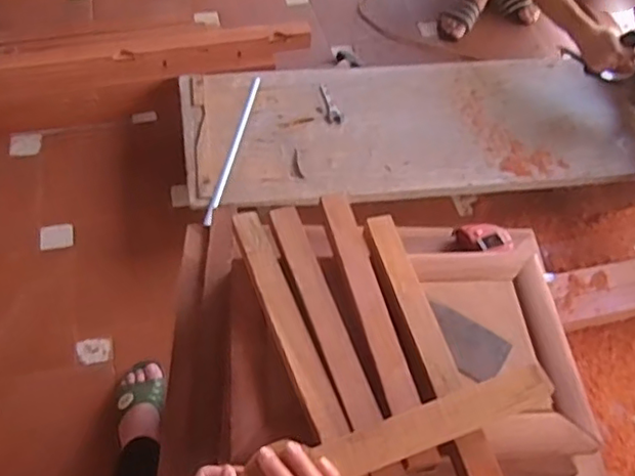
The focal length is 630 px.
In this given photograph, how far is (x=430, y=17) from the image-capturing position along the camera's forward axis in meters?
1.994

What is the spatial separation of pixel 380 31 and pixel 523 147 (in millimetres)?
703

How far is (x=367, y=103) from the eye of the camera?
61.14 inches

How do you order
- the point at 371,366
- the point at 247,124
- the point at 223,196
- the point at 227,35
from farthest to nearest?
1. the point at 227,35
2. the point at 247,124
3. the point at 223,196
4. the point at 371,366

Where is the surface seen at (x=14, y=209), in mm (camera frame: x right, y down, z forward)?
(-733, -69, 1475)

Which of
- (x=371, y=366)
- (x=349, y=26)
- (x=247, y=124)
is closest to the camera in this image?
(x=371, y=366)

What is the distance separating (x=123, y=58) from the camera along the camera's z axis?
5.201ft

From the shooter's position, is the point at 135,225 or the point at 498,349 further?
the point at 135,225

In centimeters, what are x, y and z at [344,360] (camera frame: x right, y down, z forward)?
(2.7, 12.6, 64.8)

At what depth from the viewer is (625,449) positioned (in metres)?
1.235

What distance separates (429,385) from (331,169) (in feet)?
2.723

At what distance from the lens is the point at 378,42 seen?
194.1 cm

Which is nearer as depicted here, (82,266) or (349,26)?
(82,266)

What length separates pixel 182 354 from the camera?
72.6cm

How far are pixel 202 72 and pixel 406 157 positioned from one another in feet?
1.964

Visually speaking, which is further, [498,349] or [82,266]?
[82,266]

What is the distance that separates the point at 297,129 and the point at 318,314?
87.7cm

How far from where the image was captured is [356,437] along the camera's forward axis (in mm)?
573

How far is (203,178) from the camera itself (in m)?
1.348

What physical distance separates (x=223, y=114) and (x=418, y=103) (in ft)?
1.574

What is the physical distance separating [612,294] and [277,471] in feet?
3.509

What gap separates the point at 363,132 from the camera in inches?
58.55

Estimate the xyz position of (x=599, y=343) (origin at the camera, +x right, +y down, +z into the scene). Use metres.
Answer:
(0.587, 0.220, 1.355)
